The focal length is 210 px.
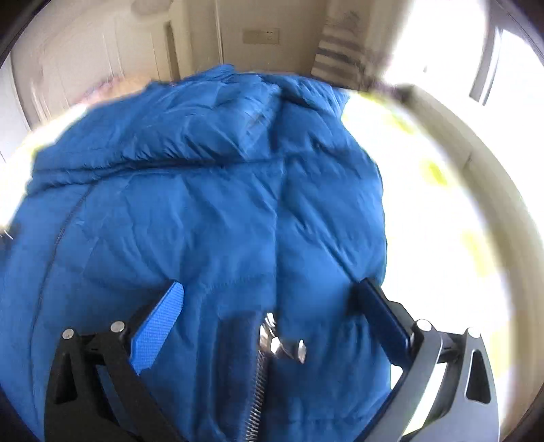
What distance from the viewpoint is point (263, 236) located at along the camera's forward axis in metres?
0.124

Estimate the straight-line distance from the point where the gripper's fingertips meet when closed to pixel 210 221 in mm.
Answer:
56

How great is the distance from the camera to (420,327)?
61 mm

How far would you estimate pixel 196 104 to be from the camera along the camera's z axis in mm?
174

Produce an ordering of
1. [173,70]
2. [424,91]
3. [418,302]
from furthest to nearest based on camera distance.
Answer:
[173,70] → [424,91] → [418,302]

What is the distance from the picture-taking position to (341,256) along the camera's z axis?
11.5 centimetres

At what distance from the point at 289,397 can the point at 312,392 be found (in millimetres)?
11

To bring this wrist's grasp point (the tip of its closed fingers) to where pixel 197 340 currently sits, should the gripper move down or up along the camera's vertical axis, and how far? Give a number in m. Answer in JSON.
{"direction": "down", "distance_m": 0.023}

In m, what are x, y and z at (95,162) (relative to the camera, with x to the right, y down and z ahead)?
(-0.178, -0.063, 0.150)

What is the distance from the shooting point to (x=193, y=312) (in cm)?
10.2

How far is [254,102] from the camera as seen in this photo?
175mm

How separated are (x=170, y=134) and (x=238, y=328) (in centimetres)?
14.7

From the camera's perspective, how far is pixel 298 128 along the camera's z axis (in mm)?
168

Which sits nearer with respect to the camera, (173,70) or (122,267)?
(122,267)

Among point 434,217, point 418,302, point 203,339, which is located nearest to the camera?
point 203,339

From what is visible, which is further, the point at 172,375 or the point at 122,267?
the point at 122,267

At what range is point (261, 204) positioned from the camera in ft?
0.450

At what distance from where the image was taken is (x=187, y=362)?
8.4 cm

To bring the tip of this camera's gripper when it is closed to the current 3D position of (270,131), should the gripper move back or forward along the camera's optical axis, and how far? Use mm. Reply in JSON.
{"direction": "forward", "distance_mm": 43}

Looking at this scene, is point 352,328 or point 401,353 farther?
point 352,328

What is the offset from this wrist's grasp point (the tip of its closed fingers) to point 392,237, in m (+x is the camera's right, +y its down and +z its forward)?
(0.093, -0.027, 0.018)

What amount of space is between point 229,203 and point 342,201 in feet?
0.246

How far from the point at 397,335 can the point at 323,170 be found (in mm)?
120

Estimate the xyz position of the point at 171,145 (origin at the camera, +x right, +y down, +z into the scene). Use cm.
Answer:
(-7.9, -6.3, 14.5)

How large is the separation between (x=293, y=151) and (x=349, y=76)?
2.139 feet

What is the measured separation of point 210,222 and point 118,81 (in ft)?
3.990

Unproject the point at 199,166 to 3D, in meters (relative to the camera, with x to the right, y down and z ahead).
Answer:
(-0.059, -0.048, 0.161)
